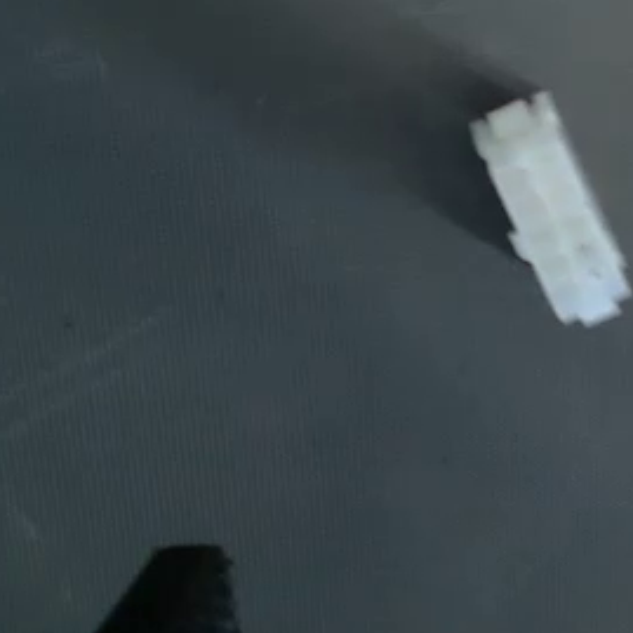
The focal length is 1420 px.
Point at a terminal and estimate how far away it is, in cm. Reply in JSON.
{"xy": [554, 210], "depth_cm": 18.3}
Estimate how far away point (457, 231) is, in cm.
20.6
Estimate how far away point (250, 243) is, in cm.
20.4
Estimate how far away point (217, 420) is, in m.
0.211
